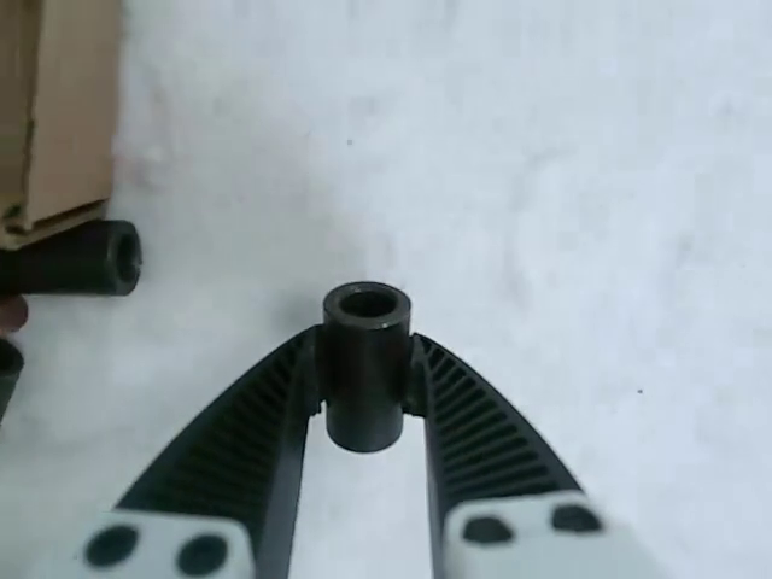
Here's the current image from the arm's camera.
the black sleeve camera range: 12.1 cm
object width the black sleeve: 2.1 cm
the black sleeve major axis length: 4.0 cm
